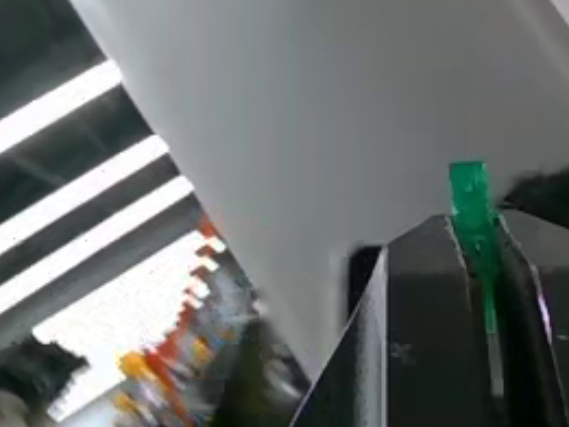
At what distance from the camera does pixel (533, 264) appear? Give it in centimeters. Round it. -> Depth: 8 centimeters.
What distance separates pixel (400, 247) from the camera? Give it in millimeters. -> The depth is 81 millimeters.
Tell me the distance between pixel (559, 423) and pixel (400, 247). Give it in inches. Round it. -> The distance is about 1 inch.
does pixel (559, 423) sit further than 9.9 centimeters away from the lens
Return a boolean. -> False
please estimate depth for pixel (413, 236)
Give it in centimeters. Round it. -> I'd estimate 9 centimeters.
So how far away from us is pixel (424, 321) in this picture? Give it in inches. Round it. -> Its depth is about 3 inches.
